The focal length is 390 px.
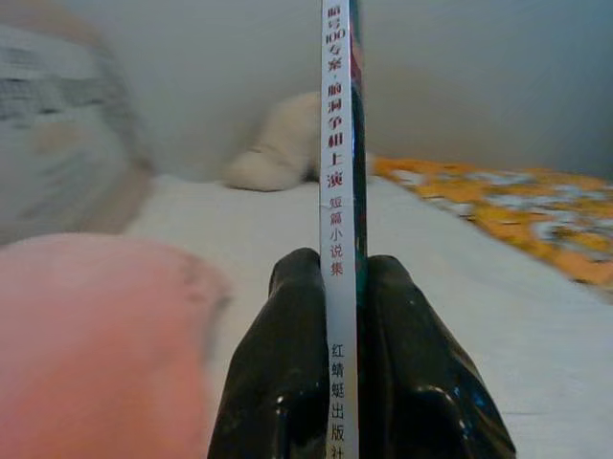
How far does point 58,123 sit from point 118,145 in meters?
0.319

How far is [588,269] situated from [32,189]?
2.943 feet

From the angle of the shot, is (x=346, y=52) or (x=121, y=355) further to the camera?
(x=121, y=355)

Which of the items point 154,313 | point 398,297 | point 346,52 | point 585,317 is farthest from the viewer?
point 585,317

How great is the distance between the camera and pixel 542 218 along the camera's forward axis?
94.2 cm

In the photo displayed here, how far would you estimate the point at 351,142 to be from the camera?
8.5 centimetres

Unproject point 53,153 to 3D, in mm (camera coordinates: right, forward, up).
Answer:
(-406, 614, 125)

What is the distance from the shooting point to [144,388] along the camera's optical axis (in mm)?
249

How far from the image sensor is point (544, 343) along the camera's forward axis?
1.610 feet

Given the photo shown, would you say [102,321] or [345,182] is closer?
[345,182]

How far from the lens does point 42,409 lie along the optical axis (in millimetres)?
210

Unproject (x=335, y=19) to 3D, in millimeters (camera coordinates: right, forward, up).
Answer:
(6, 96, 53)

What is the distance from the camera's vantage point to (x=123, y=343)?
10.53 inches

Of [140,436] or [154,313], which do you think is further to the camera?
[154,313]

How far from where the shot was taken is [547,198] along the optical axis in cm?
113.2

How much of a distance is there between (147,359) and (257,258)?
0.422 metres

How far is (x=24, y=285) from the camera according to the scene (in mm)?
290

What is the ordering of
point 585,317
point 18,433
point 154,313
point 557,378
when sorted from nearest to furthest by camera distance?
1. point 18,433
2. point 154,313
3. point 557,378
4. point 585,317

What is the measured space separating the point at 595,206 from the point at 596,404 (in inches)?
33.83

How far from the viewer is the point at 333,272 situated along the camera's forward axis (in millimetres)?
79

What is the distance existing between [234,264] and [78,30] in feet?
2.186

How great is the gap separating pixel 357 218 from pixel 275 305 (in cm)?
2.6

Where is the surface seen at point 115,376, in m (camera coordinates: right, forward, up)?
(-0.122, 0.245, -0.091)
